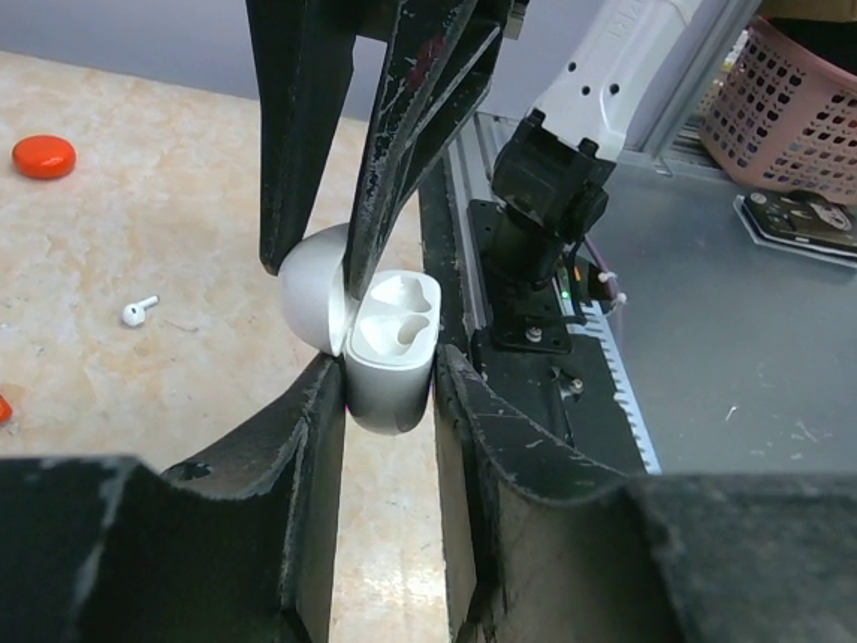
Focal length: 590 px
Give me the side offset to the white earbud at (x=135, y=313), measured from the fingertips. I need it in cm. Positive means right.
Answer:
-18.1
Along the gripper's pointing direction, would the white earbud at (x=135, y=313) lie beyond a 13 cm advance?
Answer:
Yes.
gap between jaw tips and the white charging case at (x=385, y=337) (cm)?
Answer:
1.3
